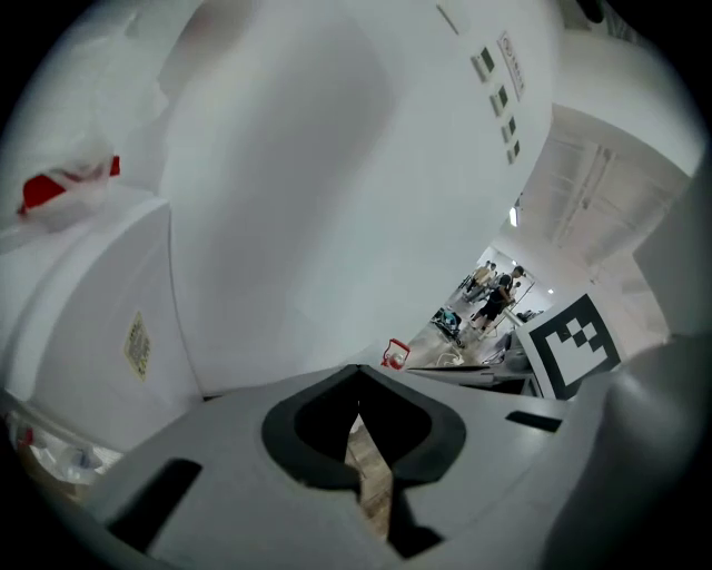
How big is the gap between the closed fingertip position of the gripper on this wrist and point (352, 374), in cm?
1.9

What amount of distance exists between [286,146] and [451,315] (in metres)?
2.726

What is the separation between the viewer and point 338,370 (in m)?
0.095

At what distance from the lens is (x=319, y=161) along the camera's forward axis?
236 mm

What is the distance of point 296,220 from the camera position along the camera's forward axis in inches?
11.14

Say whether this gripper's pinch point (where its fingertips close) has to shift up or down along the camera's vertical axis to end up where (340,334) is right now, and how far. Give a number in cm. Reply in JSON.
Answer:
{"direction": "down", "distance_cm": 13.2}

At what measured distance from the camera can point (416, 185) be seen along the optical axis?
34.8 centimetres

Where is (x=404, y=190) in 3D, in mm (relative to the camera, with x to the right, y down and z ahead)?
(115, -214, 346)

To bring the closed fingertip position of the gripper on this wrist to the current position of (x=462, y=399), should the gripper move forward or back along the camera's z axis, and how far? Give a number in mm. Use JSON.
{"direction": "back", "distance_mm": 50}

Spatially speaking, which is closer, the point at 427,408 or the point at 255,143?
the point at 427,408

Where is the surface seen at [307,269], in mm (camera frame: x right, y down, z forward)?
(-102, -32, 361)

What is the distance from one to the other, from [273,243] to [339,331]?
39.8 centimetres

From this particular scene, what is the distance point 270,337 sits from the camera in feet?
1.443

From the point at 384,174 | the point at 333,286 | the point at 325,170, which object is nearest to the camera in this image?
the point at 325,170

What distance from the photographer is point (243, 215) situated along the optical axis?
23.1 cm

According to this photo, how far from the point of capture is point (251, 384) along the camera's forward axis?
21.82 inches

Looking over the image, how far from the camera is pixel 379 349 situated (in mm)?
915

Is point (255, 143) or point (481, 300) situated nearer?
point (255, 143)

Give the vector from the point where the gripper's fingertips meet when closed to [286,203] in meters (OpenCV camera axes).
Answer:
(-0.121, -0.191, 0.145)

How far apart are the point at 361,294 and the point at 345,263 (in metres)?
0.140

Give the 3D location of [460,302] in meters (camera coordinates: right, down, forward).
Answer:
(2.566, 0.426, 3.660)

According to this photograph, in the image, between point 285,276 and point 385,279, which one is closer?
point 285,276

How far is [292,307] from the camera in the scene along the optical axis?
1.338ft

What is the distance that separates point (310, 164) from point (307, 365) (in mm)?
686

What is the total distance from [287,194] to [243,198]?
0.071 meters

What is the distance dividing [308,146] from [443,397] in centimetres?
32.5

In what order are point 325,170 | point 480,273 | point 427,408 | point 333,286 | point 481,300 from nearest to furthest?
point 427,408 < point 325,170 < point 333,286 < point 481,300 < point 480,273
